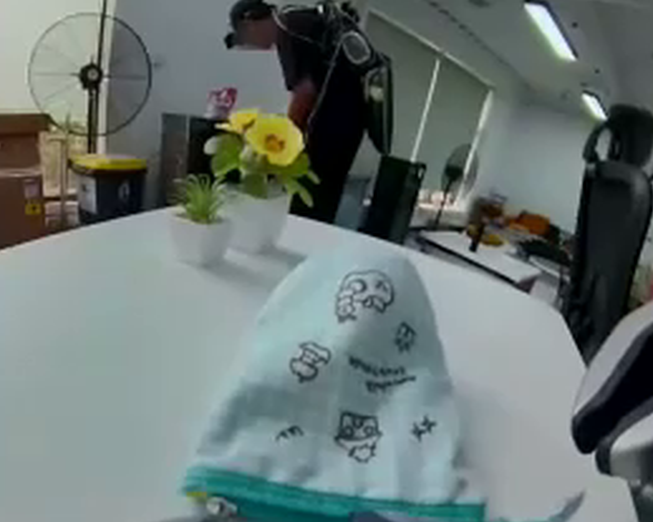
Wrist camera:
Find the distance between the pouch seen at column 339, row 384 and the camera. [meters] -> Roughly 0.197 meters.
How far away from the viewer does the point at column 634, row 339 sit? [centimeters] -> 16.9 centimeters or so.
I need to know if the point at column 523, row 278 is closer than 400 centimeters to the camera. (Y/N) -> Y
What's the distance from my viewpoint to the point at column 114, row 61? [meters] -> The camera is 2.274 meters from the point at column 114, row 61.
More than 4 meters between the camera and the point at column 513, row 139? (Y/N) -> Y
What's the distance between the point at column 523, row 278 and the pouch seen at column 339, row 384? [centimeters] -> My estimate is 192.2 centimeters.
